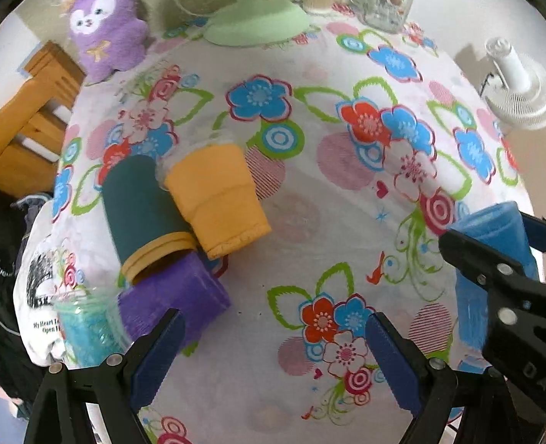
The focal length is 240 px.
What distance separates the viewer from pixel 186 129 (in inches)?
9.42

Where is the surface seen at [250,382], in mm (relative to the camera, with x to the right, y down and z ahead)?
(-20, 142, 174)

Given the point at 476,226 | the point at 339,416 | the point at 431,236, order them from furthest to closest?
the point at 431,236 > the point at 339,416 > the point at 476,226

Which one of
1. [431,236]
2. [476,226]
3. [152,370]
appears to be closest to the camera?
[152,370]

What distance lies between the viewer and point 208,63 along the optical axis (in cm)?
26.9

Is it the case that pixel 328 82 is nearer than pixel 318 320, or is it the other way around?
pixel 318 320

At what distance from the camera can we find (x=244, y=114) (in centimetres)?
23.9

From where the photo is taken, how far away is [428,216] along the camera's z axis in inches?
7.97

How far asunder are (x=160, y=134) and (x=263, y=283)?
0.21m

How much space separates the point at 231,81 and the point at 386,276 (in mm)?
280

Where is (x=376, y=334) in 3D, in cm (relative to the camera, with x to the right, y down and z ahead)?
(4.9, 5.2, 9.4)

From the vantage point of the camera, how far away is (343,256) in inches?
7.79

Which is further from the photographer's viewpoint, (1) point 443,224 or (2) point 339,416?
(1) point 443,224

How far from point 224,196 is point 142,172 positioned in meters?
0.08

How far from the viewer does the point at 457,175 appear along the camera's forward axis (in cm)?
21.2

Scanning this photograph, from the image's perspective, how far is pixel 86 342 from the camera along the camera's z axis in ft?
0.45

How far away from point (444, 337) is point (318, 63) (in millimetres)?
356

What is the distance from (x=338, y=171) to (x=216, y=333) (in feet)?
0.62

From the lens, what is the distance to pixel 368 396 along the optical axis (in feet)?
0.54

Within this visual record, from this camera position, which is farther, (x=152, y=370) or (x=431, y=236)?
(x=431, y=236)

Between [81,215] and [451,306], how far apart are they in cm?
43.8

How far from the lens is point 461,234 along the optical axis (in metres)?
0.09

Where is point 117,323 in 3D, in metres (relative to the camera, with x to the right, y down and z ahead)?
(-0.107, 0.066, 0.125)
